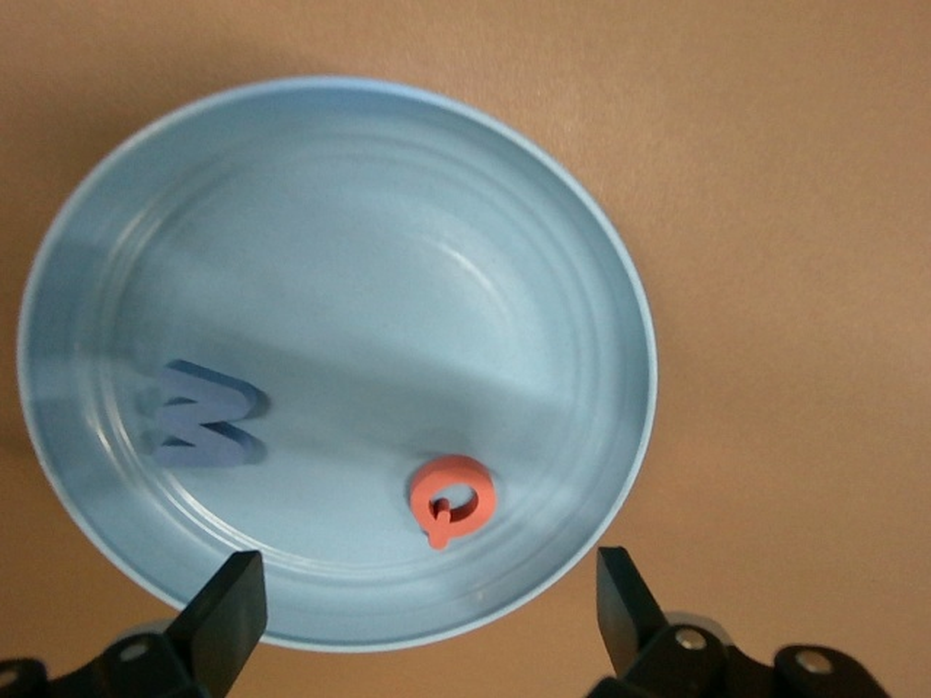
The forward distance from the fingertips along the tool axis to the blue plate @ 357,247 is 2.8cm.
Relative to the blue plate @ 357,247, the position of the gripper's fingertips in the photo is lower.
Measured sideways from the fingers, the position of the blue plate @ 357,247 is 2.5cm to the left.
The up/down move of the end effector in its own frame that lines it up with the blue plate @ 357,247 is 9.0cm up.
